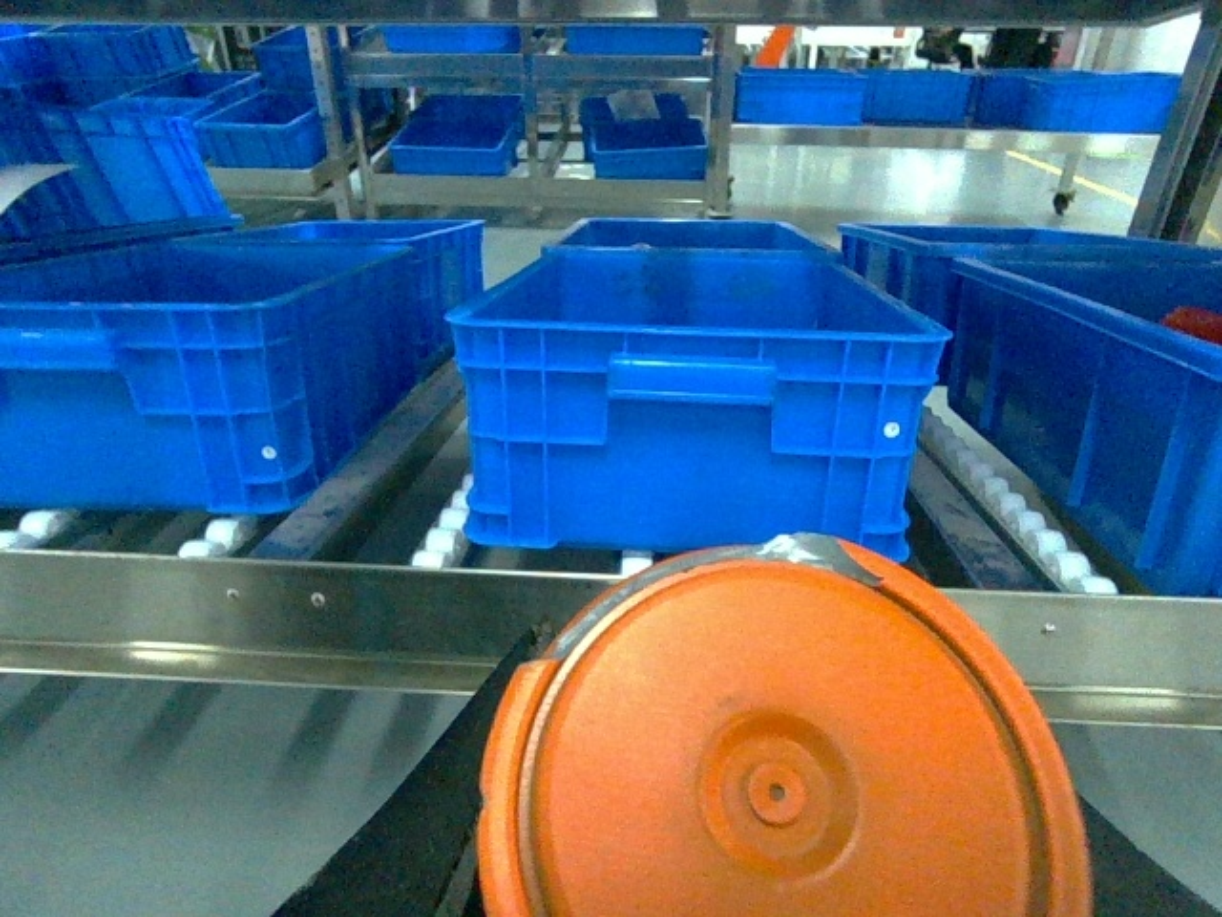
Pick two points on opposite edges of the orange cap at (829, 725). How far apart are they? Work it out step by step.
Physical size ≈ 5.0 cm
Edges: (491, 725), (1049, 725)
Size in pixels = 1049 - 491 = 558 px
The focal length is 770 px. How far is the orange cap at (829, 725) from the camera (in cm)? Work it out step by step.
Distance = focal length · physical size / size in pixels = 770 · 5.0 / 558 = 6.9 cm
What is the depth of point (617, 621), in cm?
6.9
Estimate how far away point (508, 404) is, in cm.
49.9
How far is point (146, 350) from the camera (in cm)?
52.6
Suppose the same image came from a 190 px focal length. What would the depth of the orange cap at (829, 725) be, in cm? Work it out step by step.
Distance = focal length · physical size / size in pixels = 190 · 5.0 / 558 = 1.7 cm
